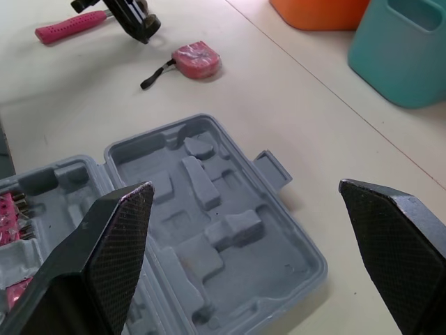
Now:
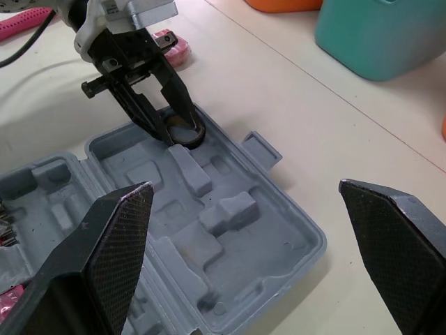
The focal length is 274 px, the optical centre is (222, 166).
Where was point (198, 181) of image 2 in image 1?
[207, 195]
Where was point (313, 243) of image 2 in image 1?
[314, 269]
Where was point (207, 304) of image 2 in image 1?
[202, 317]
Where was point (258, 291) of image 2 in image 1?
[253, 311]
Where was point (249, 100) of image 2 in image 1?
[267, 117]
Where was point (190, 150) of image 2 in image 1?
[203, 163]
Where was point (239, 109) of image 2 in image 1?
[256, 125]
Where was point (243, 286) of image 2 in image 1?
[239, 304]
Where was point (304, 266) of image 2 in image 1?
[301, 292]
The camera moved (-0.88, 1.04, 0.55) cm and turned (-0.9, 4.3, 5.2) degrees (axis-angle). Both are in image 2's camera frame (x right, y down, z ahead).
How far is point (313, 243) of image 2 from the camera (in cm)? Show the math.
Match in image 1: (314, 269)
Lens distortion: small
Corrected for the turn = (314, 269) rotated by (0.9, -4.3, -5.2) degrees = (300, 254)
Shift in x = 300 - 313 = -13 px
Pixels from centre = 300 - 222 = 78 px
Depth = (focal length * move right - pixels from centre * move ahead) / shift = (274 * (-0.88) - 78 * 0.55) / (-13) = (-241.12 - 42.9) / (-13) = -284.02 / (-13) = 21.8 cm
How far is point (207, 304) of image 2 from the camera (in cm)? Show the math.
Match in image 1: (202, 317)
Lens distortion: small
Corrected for the turn = (202, 317) rotated by (0.9, -4.3, -5.2) degrees = (195, 315)
Shift in x = 195 - 207 = -12 px
Pixels from centre = 195 - 222 = -27 px
Depth = (focal length * move right - pixels from centre * move ahead) / shift = (274 * (-0.88) - (-27) * 0.55) / (-12) = (-241.12 - (-14.85)) / (-12) = -226.27 / (-12) = 18.9 cm
